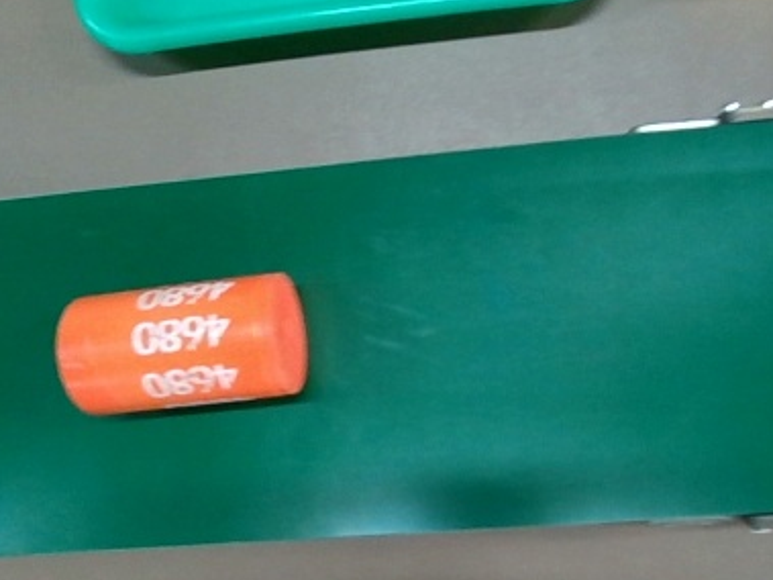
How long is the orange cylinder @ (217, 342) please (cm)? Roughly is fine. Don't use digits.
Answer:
nine centimetres
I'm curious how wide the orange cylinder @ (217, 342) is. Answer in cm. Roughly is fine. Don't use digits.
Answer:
four centimetres
